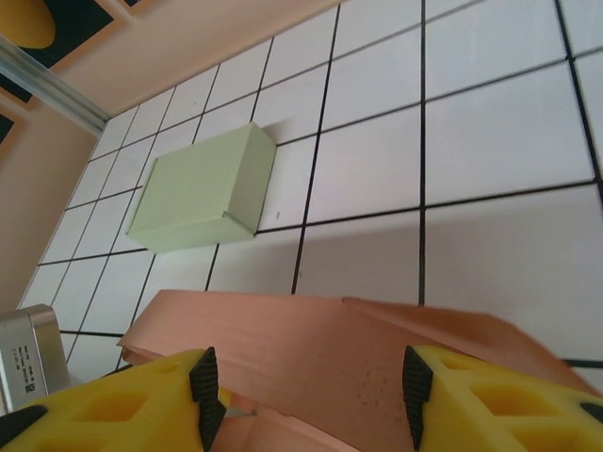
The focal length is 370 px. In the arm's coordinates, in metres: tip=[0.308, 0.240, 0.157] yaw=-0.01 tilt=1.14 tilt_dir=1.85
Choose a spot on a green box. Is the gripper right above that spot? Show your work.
Green box: at (203, 192)
Going straight down, the gripper lands at: (360, 387)
Offset right in the image ≈ -0.169 m
Offset up in the image ≈ 0.199 m
Image right, in the arm's axes = (cos(yaw), sin(yaw)) = (cos(-0.01), sin(-0.01)) = (1.000, -0.010)
Image up, in the arm's axes = (-sin(yaw), cos(yaw)) = (0.010, 1.000)
Move = offset right × image right + offset up × image up = -0.169 × (1.000, -0.010) + 0.199 × (0.010, 1.000) = (-0.167, 0.201) m
Target = tip + move = (0.308, 0.240) + (-0.167, 0.201) = (0.141, 0.441) m
Distance to move = √((-0.167)² + 0.201²) = 0.261 m
Lined up (within 0.02 m)? 0.261 ≥ 0.02, so no
